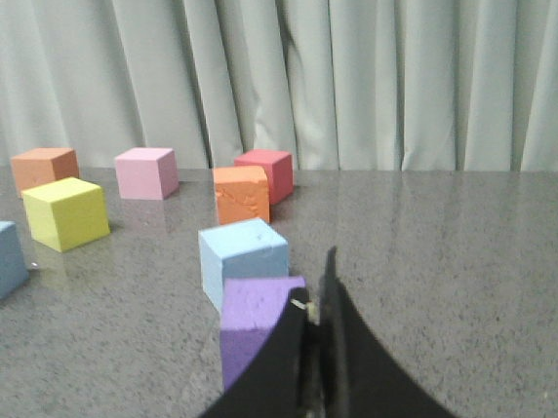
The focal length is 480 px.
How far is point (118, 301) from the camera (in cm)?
43.7
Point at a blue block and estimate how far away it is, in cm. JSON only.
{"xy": [244, 249], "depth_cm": 39.9}
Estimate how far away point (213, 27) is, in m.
0.74
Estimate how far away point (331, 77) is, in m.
0.76
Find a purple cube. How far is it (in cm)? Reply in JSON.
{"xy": [255, 301], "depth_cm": 32.7}
